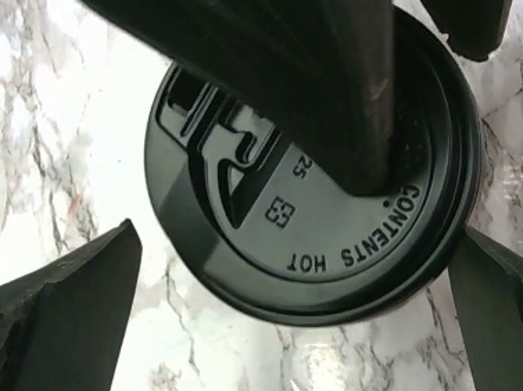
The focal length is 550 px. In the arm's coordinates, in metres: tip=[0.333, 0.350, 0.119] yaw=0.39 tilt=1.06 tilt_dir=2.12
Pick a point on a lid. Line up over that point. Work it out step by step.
Lid: at (282, 208)
Spot straight below the gripper: (290, 241)
Gap right in the image ≈ 0.003 m
Gap up in the image ≈ 0.007 m
Image right, in the arm's axes = (cos(yaw), sin(yaw)) = (cos(0.39), sin(0.39)) = (0.925, 0.380)
Image up, in the arm's axes = (-sin(yaw), cos(yaw)) = (-0.380, 0.925)
Move = gap right × image right + gap up × image up = 0.003 × (0.925, 0.380) + 0.007 × (-0.380, 0.925) = (0.000, 0.008) m
New position = tip + move = (0.333, 0.350) + (0.000, 0.008) = (0.333, 0.358) m
Length of the move = √(0.000² + 0.008²) = 0.008 m
Lined up already (within 0.02 m)? 0.008 < 0.02, so yes
